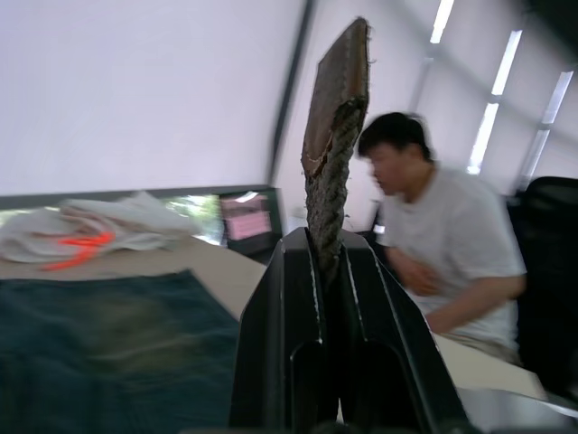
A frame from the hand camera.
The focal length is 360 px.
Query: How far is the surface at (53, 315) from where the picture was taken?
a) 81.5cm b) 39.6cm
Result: b
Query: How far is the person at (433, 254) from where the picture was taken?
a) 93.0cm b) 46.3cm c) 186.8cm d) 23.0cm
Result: a
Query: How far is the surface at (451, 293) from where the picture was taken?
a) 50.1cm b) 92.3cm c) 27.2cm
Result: b
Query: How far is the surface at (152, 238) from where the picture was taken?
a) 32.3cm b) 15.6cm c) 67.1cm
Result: c
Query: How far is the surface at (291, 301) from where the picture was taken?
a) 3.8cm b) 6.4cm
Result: b
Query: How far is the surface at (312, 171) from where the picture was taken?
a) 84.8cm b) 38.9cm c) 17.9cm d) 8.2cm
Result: d
